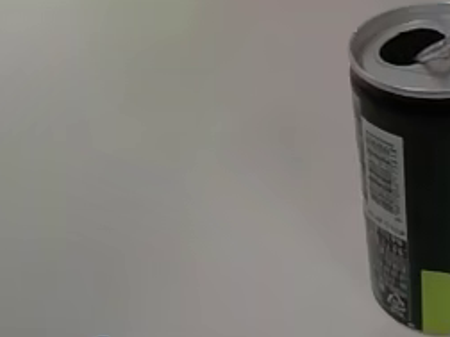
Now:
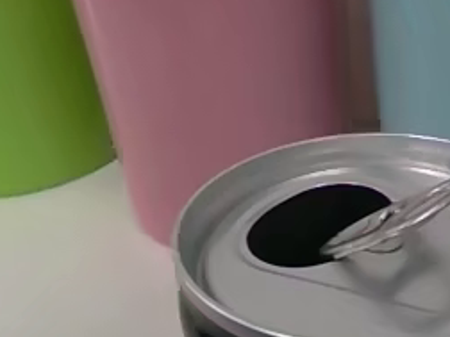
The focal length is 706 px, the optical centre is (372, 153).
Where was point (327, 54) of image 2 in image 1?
out of view
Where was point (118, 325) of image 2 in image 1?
[231, 18]
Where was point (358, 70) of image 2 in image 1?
out of view
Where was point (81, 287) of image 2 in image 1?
out of view
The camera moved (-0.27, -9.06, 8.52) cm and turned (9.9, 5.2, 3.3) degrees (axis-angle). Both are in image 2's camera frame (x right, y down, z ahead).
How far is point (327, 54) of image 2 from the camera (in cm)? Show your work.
Same point in image 1: out of view, so can't triangulate
Estimated depth ≈ 39.9 cm
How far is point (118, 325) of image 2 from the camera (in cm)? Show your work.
Same point in image 1: (231, 18)
Lens distortion: small
Corrected for the turn = (231, 18) rotated by (-9.9, -5.2, -3.3) degrees = (162, 150)
Shift in y = 150 − 325 = -175 px
Pixels from centre = 150 − 153 = -3 px
Depth = (focal length × move down − pixels from centre × move ahead) / shift = (706 × (-9.06) − (-3) × 8.52) / (-175) = (-6396.36 − (-25.56)) / (-175) = -6370.8 / (-175) = 36.4 cm
